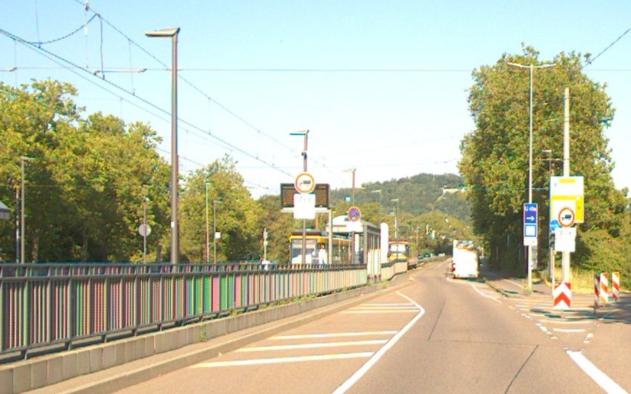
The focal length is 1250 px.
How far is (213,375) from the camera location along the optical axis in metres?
17.5

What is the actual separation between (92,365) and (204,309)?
277 inches

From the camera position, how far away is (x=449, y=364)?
19517 mm

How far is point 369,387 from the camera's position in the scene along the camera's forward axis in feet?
52.0

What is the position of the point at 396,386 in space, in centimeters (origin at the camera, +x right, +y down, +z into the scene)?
(103, 231, 1592)

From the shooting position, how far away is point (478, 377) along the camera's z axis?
17330 mm

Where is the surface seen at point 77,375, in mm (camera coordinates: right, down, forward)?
(-2695, 1950, 14774)

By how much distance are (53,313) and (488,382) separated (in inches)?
228

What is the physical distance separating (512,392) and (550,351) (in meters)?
8.14

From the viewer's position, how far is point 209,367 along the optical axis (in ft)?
60.9

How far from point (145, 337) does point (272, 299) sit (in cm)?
1101

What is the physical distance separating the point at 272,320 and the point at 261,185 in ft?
29.2

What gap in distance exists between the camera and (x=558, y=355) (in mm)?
22094

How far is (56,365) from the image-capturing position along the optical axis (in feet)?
46.1

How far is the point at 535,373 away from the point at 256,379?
4.24 meters

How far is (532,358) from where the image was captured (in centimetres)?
2121

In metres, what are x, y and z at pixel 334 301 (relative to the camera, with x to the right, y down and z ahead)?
(0.63, 3.24, 40.94)

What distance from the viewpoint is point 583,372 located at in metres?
18.6
